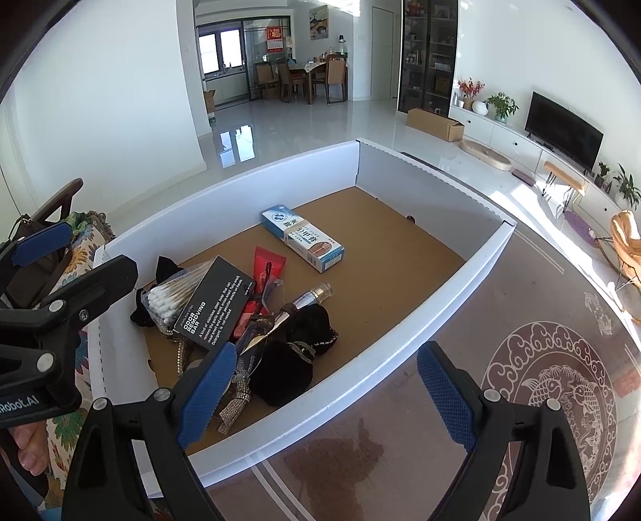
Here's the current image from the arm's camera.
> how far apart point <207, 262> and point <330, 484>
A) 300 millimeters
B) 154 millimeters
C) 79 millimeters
A) 300 millimeters
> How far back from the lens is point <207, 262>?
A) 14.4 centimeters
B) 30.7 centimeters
B) 30.7 centimeters
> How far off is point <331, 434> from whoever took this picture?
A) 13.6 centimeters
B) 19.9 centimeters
B) 19.9 centimeters
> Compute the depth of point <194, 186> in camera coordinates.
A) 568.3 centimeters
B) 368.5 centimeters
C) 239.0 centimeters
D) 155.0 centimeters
D) 155.0 centimeters
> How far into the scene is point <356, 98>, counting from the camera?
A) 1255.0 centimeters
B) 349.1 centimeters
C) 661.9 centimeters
B) 349.1 centimeters
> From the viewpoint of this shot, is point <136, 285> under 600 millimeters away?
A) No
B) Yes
B) Yes
